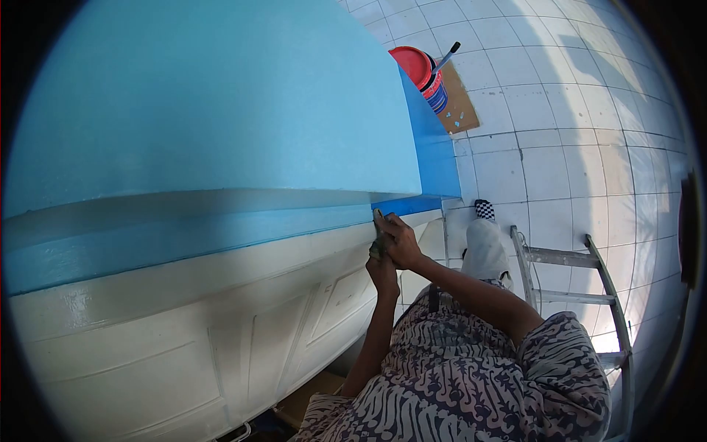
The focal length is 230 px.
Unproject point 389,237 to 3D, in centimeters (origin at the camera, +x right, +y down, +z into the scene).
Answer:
(8.9, 1.7, 51.5)

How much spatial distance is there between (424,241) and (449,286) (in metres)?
0.93

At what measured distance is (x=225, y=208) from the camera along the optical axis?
9.00 inches

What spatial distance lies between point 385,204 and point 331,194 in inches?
8.42

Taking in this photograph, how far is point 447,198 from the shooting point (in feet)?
4.25

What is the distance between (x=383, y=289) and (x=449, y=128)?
44.84 inches

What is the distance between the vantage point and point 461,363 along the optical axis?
24.2cm

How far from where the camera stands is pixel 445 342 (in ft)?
1.11

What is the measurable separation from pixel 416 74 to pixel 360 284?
991mm

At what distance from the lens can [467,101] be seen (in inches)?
42.37

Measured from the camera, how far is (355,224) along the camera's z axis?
48.0cm

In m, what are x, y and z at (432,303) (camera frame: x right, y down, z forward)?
(0.197, 0.175, 0.497)

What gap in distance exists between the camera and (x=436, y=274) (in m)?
0.45

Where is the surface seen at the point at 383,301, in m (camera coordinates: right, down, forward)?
(0.071, 0.155, 0.472)

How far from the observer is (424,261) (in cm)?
46.2

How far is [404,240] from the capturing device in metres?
0.48
